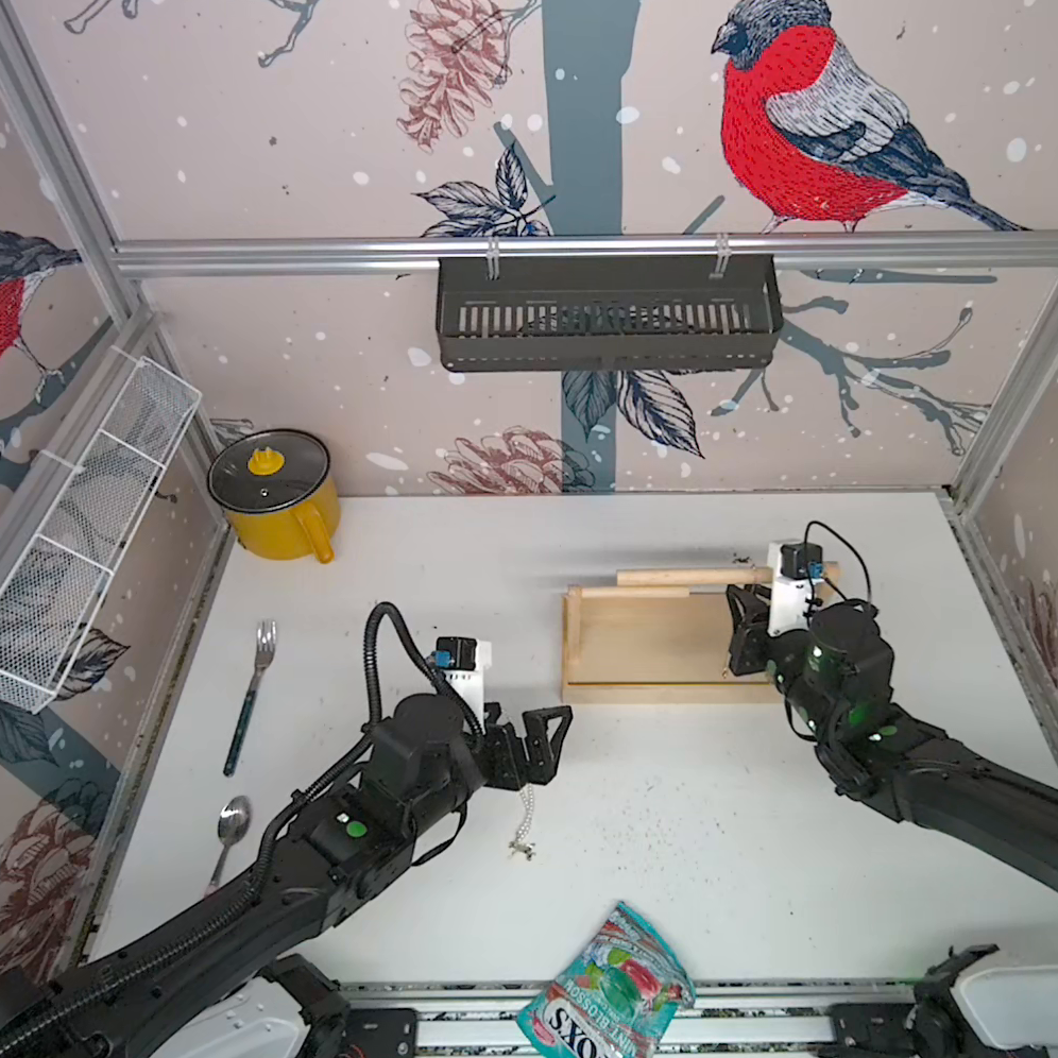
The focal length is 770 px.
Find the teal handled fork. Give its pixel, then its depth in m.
(267, 636), 1.055 m
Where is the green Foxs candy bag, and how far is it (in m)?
(602, 1022), 0.727 m
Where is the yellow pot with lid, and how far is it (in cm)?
(278, 492), 108.1 cm
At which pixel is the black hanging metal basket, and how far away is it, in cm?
(541, 312), 107.7 cm
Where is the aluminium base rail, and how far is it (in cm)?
(471, 1042), 76.6 cm
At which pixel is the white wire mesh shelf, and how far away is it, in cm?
(28, 638), 80.1 cm
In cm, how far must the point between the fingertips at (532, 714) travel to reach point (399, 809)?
22.6
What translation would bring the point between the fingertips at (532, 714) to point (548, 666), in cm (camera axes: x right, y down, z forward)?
1.5, -2.0, 22.6
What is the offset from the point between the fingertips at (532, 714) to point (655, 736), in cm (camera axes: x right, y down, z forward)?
15.1, 6.1, 16.8
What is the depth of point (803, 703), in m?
0.707
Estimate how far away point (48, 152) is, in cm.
82.8
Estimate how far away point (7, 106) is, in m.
0.792
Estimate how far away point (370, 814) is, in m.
0.631
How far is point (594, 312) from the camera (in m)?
1.065
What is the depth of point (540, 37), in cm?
80.3
